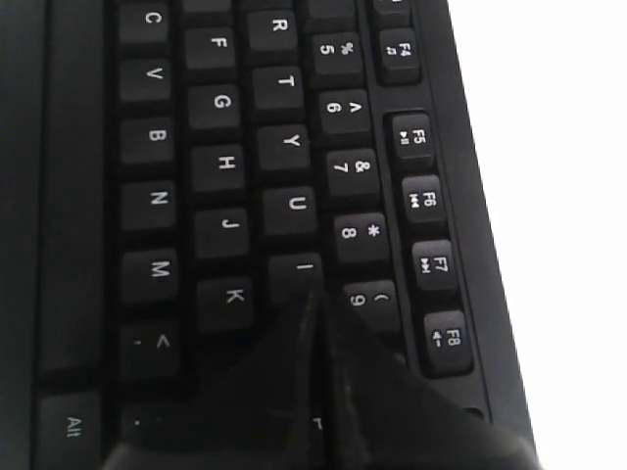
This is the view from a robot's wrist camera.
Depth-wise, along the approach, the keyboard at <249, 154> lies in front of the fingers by 37 millimeters.
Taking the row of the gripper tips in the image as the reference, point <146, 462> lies below it.
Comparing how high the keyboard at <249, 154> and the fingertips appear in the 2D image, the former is higher.
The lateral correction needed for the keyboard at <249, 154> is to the left.
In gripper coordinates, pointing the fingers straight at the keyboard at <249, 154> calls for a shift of 20 millimeters to the left and 42 millimeters up.
